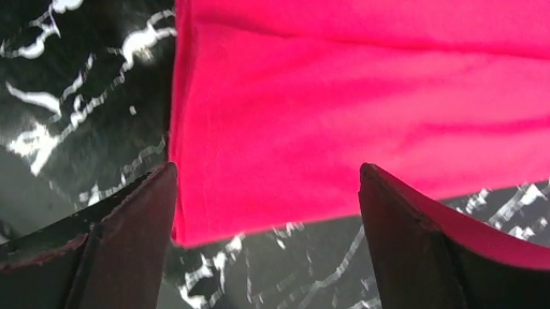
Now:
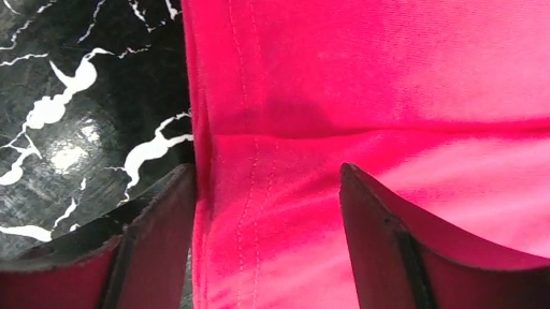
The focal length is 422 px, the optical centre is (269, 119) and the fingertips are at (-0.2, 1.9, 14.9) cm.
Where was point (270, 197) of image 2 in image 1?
[233, 79]
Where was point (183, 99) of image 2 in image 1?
out of view
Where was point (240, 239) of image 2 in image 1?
[208, 111]
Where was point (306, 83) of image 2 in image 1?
out of view
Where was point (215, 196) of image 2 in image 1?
[192, 72]
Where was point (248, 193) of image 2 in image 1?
[216, 73]
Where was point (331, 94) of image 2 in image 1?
[273, 4]
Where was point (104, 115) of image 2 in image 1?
[111, 6]
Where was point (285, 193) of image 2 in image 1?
[244, 77]
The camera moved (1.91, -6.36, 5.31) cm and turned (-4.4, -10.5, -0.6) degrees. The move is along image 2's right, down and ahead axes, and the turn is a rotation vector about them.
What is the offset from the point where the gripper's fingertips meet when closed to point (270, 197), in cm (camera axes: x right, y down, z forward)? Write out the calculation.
Match in image 1: (233, 79)
Lens distortion: small
Corrected for the turn = (233, 79) rotated by (4.4, 10.5, 0.6) degrees = (311, 46)
Parallax in y = 46 - 197 = -151 px
Pixels from centre = 46 - 119 = -73 px
Depth = (focal length · move down - pixels from centre · move ahead) / parallax = (422 · (-6.36) - (-73) · 5.31) / (-151) = (-2683.92 - (-387.63)) / (-151) = -2296.29 / (-151) = 15.2 cm
Right of the camera = (x - centre x) · depth / focal length = (270 - 269) · 15.2 / 422 = 0.0 cm
Down from the camera = (y - centre y) · depth / focal length = (197 - 119) · 15.2 / 422 = 2.8 cm
Offset = (right, down, depth) - fingertips = (0.0, 2.8, 15.2) - (-0.2, 1.9, 14.9) = (0.2, 0.9, 0.3) cm
Would the fingertips close on that exact spot? yes
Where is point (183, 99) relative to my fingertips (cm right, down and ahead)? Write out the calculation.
Match in image 1: out of view, so can't triangulate
Depth by eye ≈ 14.2 cm
Right of the camera = (x - centre x) · depth / focal length = (183 - 269) · 14.2 / 422 = -2.9 cm
Down from the camera = (y - centre y) · depth / focal length = (99 - 119) · 14.2 / 422 = -0.7 cm
Offset = (right, down, depth) - fingertips = (-2.9, -0.7, 14.2) - (-0.2, 1.9, 14.9) = (-2.7, -2.6, -0.7) cm
Would the fingertips close on that exact spot? no
